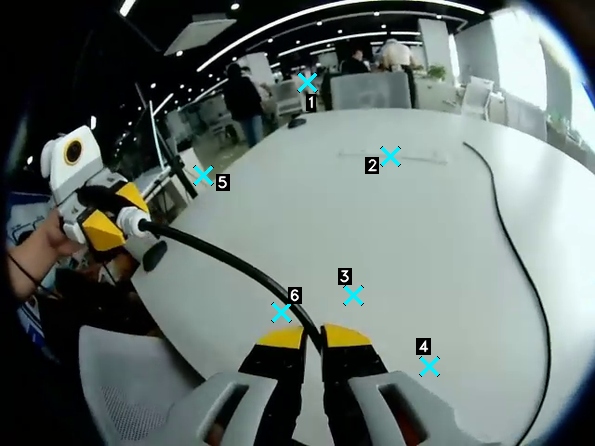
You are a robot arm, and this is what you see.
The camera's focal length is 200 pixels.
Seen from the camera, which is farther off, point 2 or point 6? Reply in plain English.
It's point 2.
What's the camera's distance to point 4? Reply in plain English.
Roughly 5.5 inches from the viewpoint.
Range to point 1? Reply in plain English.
Roughly 102.4 inches from the viewpoint.
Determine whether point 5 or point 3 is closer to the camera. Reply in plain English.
Should be point 3.
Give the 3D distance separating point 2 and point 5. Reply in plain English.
Straight line: 77.6 inches.
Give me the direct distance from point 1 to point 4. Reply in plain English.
approx 141.9 inches
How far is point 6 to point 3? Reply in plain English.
Straight line: 3.8 inches.
